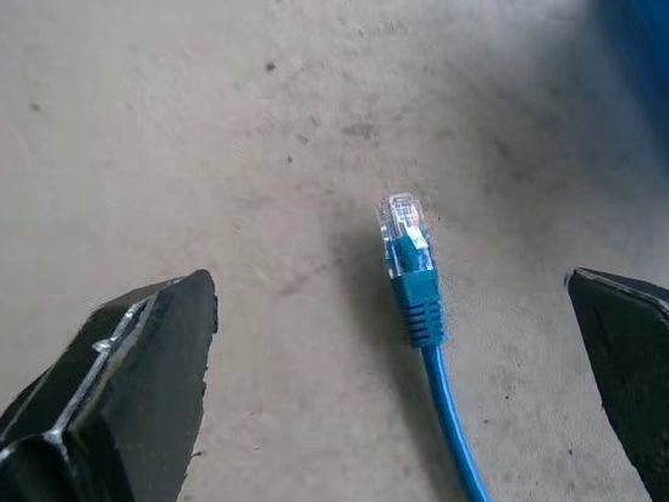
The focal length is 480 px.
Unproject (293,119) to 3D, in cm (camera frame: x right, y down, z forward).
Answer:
(-1.3, -4.2, 15.2)

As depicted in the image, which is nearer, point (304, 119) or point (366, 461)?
point (366, 461)

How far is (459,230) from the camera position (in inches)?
5.76

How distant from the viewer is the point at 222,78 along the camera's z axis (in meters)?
0.154

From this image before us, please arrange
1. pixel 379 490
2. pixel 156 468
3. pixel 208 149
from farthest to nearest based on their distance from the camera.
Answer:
pixel 208 149, pixel 379 490, pixel 156 468

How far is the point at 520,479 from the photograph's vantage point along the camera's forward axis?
0.425ft

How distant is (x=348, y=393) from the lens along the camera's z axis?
13.3 centimetres

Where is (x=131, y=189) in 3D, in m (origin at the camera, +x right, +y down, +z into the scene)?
(-0.061, -0.018, 0.143)

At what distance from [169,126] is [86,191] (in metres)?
0.031

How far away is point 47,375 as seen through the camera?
63mm

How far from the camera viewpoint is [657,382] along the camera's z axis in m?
0.072

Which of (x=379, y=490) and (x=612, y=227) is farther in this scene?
(x=612, y=227)

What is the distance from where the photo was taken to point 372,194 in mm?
148

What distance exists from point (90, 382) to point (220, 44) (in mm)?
128

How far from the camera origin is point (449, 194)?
0.488ft

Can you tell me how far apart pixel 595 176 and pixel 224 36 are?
0.129 m

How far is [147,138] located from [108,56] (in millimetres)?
33
